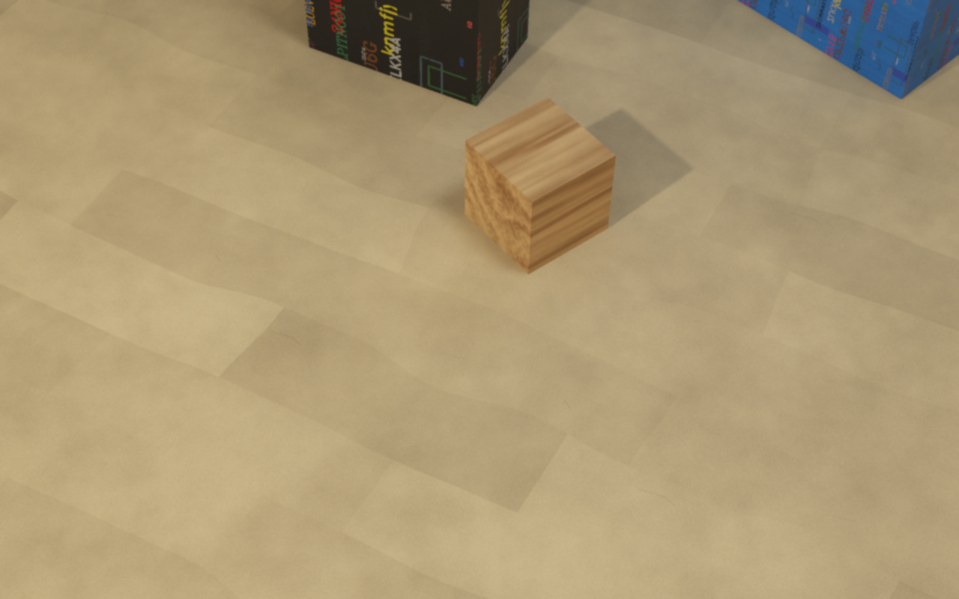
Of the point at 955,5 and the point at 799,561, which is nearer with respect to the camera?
the point at 799,561

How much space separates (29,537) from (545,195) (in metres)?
0.27

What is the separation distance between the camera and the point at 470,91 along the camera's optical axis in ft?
2.76

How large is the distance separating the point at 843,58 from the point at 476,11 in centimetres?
21.1

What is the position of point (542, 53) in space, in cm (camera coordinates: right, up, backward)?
(3.4, 13.4, -87.7)

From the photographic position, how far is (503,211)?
76.2 centimetres

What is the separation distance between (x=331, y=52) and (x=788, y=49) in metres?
0.25

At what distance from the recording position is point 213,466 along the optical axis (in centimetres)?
69.8

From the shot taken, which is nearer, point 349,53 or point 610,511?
point 610,511

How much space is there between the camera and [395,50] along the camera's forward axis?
84.6 cm

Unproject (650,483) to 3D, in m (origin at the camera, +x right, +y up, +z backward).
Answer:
(0.074, -0.079, -0.695)

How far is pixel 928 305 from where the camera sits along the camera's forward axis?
763 millimetres

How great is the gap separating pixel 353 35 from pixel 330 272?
15.1 cm

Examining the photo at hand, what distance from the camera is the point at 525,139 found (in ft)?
2.50

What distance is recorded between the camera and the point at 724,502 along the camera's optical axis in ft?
2.26

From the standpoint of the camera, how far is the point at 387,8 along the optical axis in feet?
2.71
